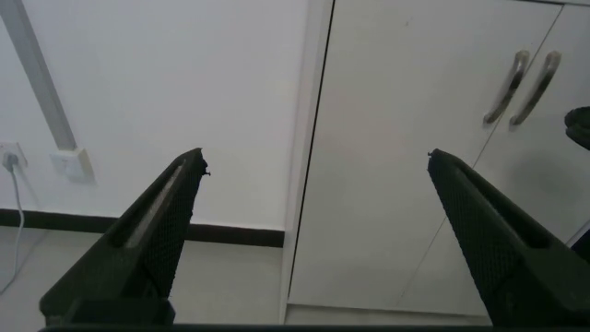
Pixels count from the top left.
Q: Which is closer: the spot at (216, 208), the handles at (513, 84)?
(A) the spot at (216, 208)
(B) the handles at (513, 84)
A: B
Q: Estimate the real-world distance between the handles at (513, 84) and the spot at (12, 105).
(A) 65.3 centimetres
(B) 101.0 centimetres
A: B
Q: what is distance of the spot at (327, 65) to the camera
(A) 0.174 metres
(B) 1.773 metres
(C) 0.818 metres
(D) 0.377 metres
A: D
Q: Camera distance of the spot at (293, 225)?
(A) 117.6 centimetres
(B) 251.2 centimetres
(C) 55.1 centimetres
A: C
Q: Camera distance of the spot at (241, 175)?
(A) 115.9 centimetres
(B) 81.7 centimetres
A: B
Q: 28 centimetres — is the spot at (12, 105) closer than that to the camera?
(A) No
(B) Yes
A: A
